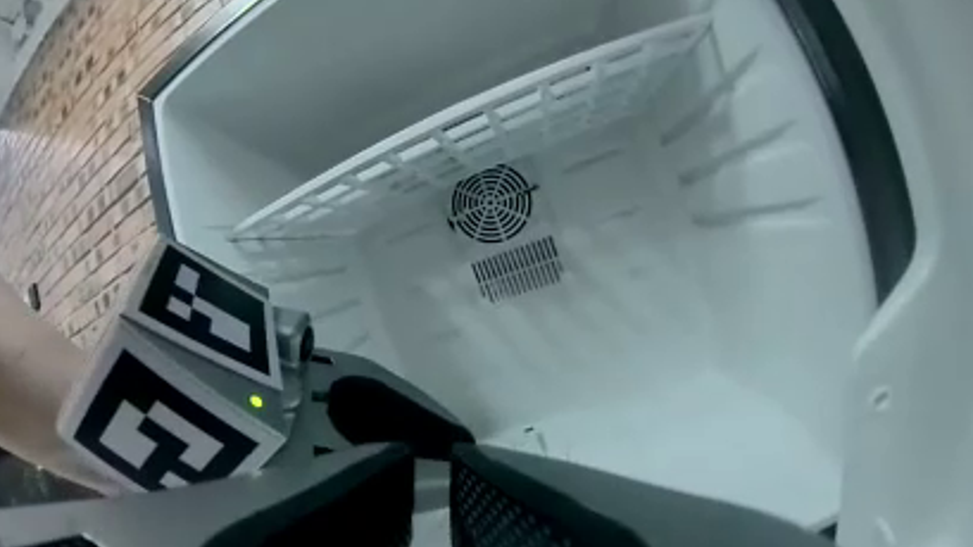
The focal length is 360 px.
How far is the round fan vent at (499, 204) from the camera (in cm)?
36.4
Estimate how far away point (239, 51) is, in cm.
21.7
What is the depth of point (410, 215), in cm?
39.1
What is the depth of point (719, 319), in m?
0.28
